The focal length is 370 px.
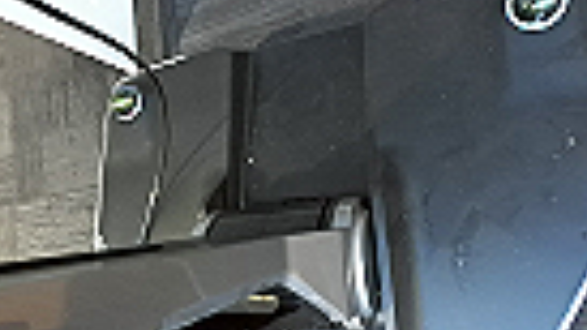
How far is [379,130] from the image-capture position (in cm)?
41.9

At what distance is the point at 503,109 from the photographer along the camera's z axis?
371mm

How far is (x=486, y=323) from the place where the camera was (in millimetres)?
335

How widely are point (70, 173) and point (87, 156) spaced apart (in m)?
0.074

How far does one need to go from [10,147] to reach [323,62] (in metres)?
1.053

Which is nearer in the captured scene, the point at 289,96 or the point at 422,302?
the point at 422,302

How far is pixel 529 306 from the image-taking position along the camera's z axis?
325 millimetres

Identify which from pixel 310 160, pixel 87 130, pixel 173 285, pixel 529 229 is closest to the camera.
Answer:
pixel 173 285

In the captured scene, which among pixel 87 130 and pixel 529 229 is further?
pixel 87 130

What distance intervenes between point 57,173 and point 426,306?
1.027 meters

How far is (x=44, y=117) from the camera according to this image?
1067 mm

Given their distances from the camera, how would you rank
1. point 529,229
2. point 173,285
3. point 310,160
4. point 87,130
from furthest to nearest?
point 87,130 > point 310,160 > point 529,229 > point 173,285

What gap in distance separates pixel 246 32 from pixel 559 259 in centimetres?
72.2

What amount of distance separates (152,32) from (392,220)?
81.0cm

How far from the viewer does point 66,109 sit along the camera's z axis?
1037 millimetres

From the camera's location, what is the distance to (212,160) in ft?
1.642

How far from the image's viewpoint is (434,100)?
15.79 inches

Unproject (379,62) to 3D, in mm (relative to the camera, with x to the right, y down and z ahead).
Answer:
(100, -120, 438)

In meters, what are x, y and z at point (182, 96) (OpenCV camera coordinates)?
(-0.160, -0.098, 0.548)

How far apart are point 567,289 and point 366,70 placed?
0.298 m

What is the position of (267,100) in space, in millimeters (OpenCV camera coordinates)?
(-35, -90, 531)

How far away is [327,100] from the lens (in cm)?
49.1

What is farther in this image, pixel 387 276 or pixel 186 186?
pixel 186 186
